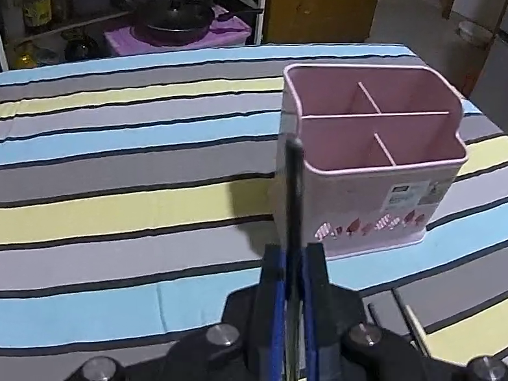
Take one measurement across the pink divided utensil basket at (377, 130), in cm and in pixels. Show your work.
Actual size: about 16.9 cm
Edge pixels: (367, 251), (370, 65)
Size in the image = sqrt((370 - 367)^2 + (251 - 65)^2) = 186 px
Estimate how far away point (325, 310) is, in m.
0.086
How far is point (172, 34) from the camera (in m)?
1.338
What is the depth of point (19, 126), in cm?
41.1
